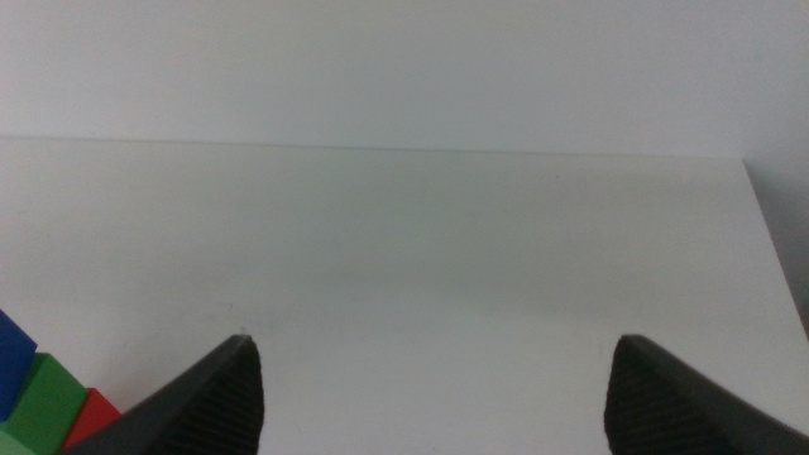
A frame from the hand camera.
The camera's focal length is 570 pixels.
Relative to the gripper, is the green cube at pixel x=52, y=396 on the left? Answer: Yes.
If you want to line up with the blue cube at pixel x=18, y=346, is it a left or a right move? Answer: Left.
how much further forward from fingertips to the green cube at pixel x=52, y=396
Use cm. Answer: ~19.3 centimetres.
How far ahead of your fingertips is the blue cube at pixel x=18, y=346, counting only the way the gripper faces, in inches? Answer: ~7.4 inches.
